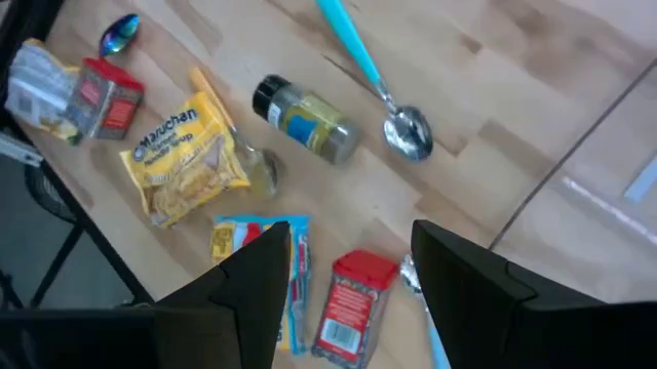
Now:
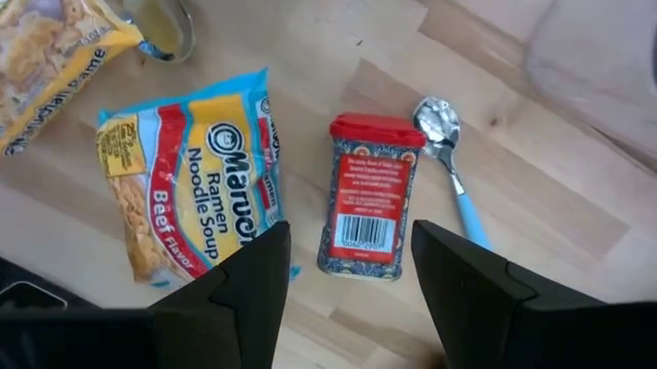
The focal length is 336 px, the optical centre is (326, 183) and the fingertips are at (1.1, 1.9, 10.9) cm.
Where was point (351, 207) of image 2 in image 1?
[335, 316]
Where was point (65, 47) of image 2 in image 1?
[211, 184]
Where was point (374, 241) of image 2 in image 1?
[345, 342]
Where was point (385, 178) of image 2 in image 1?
[357, 304]
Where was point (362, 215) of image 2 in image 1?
[341, 323]
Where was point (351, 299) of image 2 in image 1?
out of view
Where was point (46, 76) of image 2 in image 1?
[198, 196]
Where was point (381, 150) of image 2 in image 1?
[357, 285]
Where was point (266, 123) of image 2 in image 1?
[303, 247]
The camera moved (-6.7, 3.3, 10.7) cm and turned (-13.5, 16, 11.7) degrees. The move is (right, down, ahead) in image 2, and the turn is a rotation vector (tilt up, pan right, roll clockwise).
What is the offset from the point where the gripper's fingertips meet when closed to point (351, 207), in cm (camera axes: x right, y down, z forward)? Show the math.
Same point in image 1: (335, 316)
Lens distortion: small
Without the rotation = (335, 316) rotated by (13.5, -16, -11.7) degrees = (260, 238)
Disparity in x = 260 - 351 = -91 px
Pixels from centre = 260 - 326 = -66 px
Depth = (focal length * move right - pixels from centre * move ahead) / disparity = (336 * (-6.7) - (-66) * 10.7) / (-91) = (-2251.2 - (-706.2)) / (-91) = -1545 / (-91) = 17.0 cm
Right of the camera = (x - centre x) * depth / focal length = (351 - 326) * 17.0 / 336 = 1.3 cm
Down from the camera = (y - centre y) * depth / focal length = (207 - 183) * 17.0 / 336 = 1.2 cm
Offset = (right, down, depth) - fingertips = (1.3, 1.2, 17.0) - (1.1, 1.9, 10.9) = (0.2, -0.7, 6.1) cm
Would the fingertips close on that exact spot? no
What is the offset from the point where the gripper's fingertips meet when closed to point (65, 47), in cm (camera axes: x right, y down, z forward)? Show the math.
Same point in image 1: (211, 184)
Lens distortion: small
Without the rotation = (211, 184) rotated by (13.5, -16, -11.7) degrees = (82, 136)
Disparity in y = 136 - 47 = 89 px
Pixels from centre = 136 - 183 = -47 px
Depth = (focal length * move down - pixels from centre * move ahead) / disparity = (336 * 3.3 - (-47) * 10.7) / 89 = (1108.8 - (-502.9)) / 89 = 1611.7 / 89 = 18.1 cm
Right of the camera ≈ -14.3 cm
Down from the camera ≈ -7.4 cm
Offset = (right, down, depth) - fingertips = (-14.3, -7.4, 18.1) - (1.1, 1.9, 10.9) = (-15.4, -9.3, 7.2) cm
Would the fingertips close on that exact spot? no
